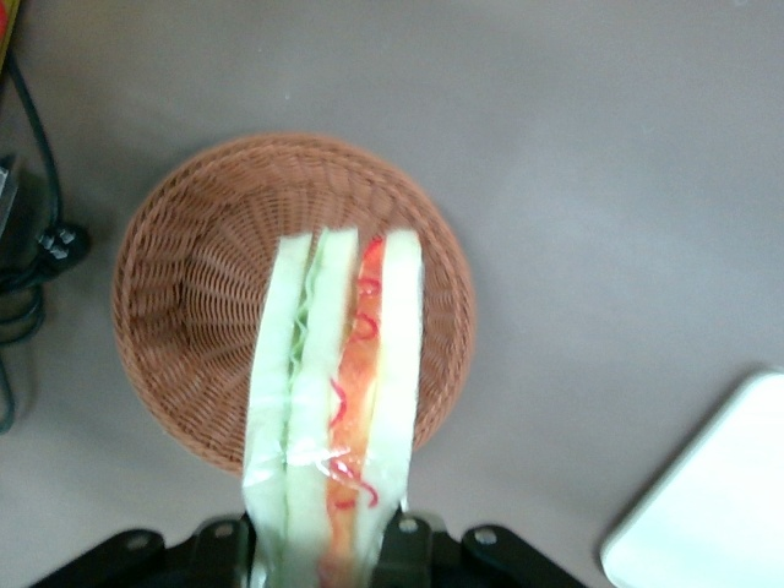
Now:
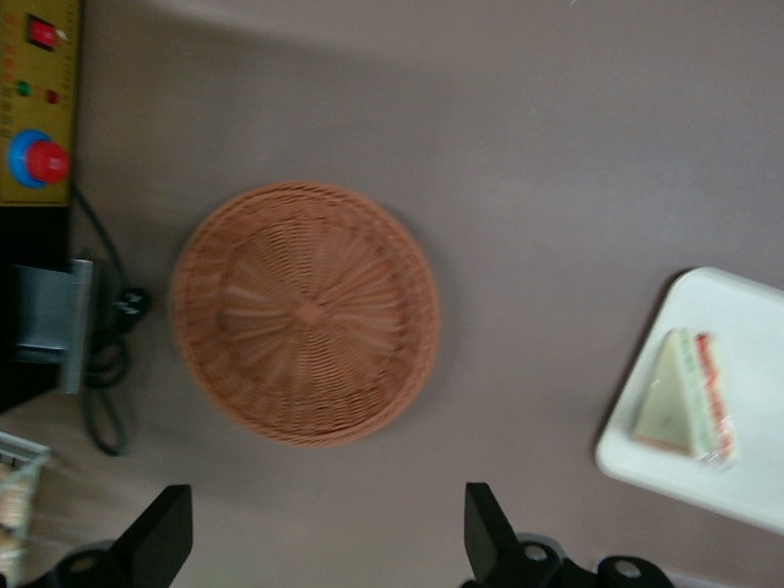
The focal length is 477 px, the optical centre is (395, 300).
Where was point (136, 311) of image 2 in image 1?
[63, 254]
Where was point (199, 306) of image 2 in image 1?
[154, 271]
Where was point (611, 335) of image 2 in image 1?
[657, 423]
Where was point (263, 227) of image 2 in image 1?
[267, 188]
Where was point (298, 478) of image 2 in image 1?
[233, 508]
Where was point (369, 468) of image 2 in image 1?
hidden
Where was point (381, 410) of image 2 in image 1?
hidden
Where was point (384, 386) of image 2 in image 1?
hidden
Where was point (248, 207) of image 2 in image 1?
[253, 157]
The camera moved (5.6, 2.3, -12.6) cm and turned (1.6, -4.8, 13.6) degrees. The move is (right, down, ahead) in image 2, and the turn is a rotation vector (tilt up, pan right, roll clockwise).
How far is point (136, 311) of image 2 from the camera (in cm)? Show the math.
In image 1: (63, 254)
Lens distortion: small
Without the rotation = (63, 254) rotated by (-1.6, 4.8, -13.6) degrees = (119, 340)
Disparity in y = 340 − 311 = 29 px
Pixels from centre = 340 − 300 = 40 px
Depth = (focal length × move down − pixels from centre × move ahead) ÷ disparity = (477 × 2.3 − 40 × (-12.6)) ÷ 29 = (1097.1 − (-504)) ÷ 29 = 1601.1 ÷ 29 = 55.2 cm
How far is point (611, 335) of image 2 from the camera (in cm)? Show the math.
In image 1: (657, 423)
Lens distortion: small
Without the rotation = (657, 423) rotated by (-1.6, 4.8, -13.6) degrees = (738, 370)
Disparity in x = 738 − 611 = 127 px
Pixels from centre = 738 − 395 = 343 px
Depth = (focal length × move right − pixels from centre × move ahead) ÷ disparity = (477 × 5.6 − 343 × (-12.6)) ÷ 127 = (2671.2 − (-4321.8)) ÷ 127 = 6993 ÷ 127 = 55.1 cm
